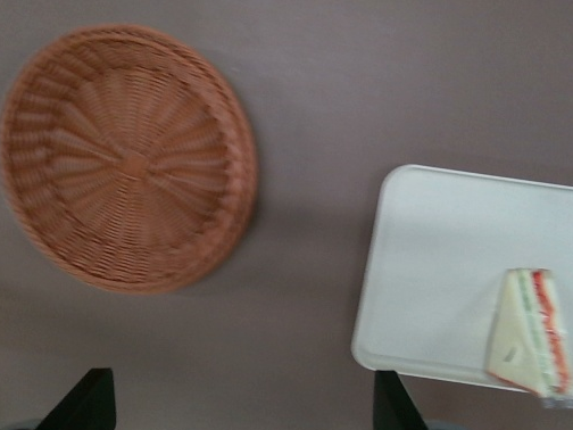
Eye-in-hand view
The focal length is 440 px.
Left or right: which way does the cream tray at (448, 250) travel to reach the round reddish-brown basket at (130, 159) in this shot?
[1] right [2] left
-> 2
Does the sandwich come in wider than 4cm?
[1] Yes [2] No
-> 1
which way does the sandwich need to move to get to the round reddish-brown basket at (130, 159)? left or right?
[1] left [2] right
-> 1
